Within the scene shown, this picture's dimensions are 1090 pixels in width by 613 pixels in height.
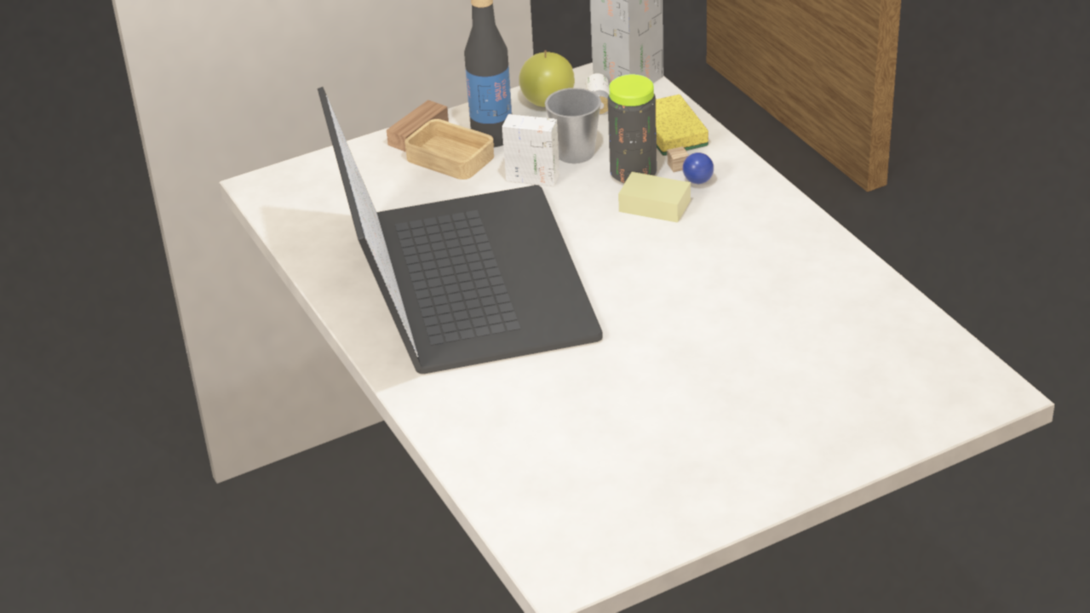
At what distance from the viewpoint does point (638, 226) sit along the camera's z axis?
2464 millimetres

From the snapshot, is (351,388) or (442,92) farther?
(351,388)

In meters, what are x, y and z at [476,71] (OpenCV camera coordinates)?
(-0.093, -0.320, 2.558)

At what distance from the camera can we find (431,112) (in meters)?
2.662

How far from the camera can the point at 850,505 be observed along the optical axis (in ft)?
6.772

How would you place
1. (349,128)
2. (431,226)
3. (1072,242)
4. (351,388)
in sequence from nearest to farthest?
(431,226), (349,128), (351,388), (1072,242)

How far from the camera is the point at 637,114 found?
2466 millimetres

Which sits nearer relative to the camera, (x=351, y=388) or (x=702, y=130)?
(x=702, y=130)

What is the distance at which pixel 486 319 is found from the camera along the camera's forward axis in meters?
2.303

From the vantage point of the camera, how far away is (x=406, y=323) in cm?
225.3

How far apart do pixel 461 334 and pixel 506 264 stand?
0.491 ft

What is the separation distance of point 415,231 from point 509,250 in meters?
0.133

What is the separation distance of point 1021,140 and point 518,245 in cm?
203.9

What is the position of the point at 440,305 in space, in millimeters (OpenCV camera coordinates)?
(-130, -2, 2330)

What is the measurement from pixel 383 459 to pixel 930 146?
149.0 centimetres

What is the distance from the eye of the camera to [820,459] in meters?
2.094

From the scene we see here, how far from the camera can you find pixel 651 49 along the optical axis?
2.708 metres
